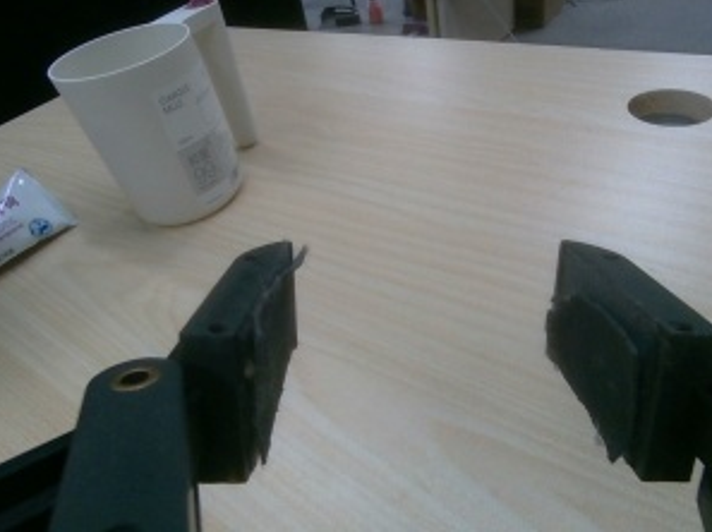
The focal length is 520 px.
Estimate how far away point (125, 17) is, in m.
1.317
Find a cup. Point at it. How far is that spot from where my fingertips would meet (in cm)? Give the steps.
Where the fingertips would meet: pixel (418, 274), depth ≈ 11.2 cm
Cup: pixel (130, 80), depth ≈ 25.2 cm
Ahead = object depth − fingertip depth = 25.2 − 11.2 = 14.0 cm
Right of the fingertips ≈ -12.9 cm
Down from the fingertips ≈ -8.6 cm
Straight-line distance = √(ahead² + right² + down²) = √(14.0² + (-12.9)² + (-8.6)²) = 20.9 cm
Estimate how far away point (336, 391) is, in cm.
20.8
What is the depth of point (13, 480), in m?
0.060
